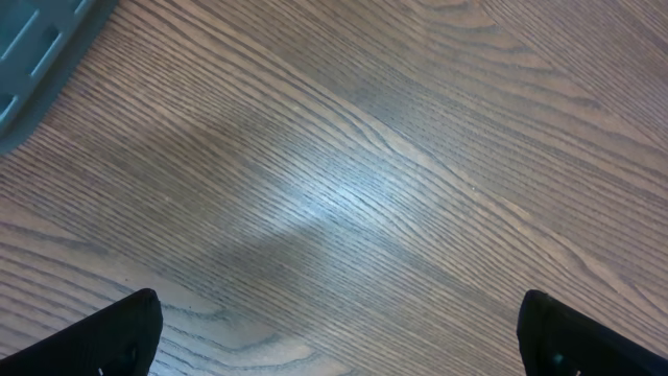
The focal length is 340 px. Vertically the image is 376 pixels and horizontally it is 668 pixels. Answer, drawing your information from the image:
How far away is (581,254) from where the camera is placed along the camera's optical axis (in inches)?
11.02

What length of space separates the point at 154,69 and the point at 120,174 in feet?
0.226

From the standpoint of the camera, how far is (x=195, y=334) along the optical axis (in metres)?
0.211

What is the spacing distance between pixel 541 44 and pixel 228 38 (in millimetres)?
248

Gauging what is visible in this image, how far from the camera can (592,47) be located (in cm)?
29.0

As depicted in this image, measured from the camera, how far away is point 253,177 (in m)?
0.222

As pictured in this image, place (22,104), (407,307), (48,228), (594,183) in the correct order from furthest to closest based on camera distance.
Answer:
(594,183), (407,307), (48,228), (22,104)

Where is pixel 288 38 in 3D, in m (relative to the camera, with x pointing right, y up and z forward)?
(-0.032, 0.103, 0.230)

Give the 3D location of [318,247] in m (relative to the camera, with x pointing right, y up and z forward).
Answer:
(-0.011, -0.039, 0.230)

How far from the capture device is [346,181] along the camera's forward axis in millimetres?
236

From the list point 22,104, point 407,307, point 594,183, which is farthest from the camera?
point 594,183

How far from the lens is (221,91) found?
219mm

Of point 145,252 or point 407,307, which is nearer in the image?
point 145,252

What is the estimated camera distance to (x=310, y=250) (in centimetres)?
22.9

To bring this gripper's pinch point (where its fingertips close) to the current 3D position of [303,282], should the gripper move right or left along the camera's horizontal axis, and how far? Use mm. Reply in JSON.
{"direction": "left", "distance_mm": 21}

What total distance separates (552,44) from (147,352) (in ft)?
1.122

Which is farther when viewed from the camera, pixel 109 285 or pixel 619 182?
pixel 619 182

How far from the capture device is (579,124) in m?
0.284

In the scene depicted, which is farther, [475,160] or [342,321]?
[475,160]

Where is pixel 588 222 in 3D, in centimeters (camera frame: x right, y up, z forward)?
(21.3, -2.9, 28.3)

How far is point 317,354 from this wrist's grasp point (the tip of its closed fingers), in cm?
15.4

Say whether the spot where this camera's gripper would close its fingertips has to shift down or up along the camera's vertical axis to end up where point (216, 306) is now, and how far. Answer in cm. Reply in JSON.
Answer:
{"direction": "down", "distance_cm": 4.1}

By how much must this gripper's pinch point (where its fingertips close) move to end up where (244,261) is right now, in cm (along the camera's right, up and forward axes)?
(-5.8, -1.3, 12.4)

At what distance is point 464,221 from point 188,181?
7.78 inches

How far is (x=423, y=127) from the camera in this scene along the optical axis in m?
0.250

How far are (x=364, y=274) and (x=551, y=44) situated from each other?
0.245 meters

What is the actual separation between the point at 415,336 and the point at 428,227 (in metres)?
0.080
